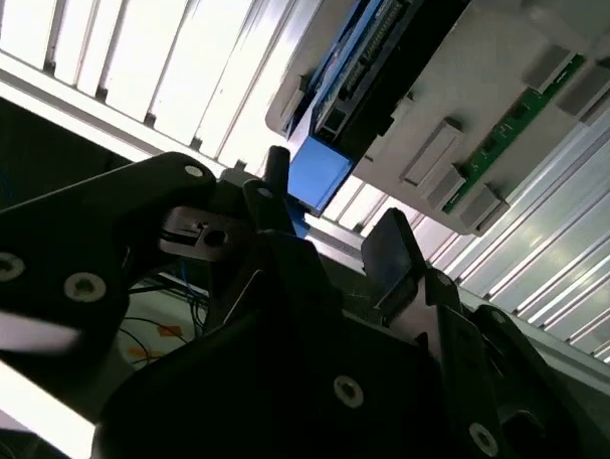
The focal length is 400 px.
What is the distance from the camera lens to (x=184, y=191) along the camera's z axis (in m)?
0.100

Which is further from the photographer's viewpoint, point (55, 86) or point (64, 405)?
point (55, 86)

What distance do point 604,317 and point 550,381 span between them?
408 millimetres

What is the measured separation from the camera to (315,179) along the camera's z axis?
0.538 feet

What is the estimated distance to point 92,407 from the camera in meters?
0.061

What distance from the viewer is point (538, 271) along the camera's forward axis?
1.251ft

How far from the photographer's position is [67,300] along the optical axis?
6.2 centimetres

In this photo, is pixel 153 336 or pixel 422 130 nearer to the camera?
pixel 422 130

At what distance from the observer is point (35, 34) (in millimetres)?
284

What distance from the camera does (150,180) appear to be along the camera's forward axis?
3.80 inches

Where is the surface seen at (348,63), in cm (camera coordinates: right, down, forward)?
(1.7, -6.6, 15.8)

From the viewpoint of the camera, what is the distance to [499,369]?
102mm

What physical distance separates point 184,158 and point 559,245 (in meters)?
0.370

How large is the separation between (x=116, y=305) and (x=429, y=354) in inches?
2.55

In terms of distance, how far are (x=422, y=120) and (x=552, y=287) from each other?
22.8 cm

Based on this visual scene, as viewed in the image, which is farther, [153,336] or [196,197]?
[153,336]

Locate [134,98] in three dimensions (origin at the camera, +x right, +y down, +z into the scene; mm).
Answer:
(-133, -102, 307)

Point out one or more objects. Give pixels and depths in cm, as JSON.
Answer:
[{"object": "disk", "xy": [385, 47], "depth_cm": 14.0}]
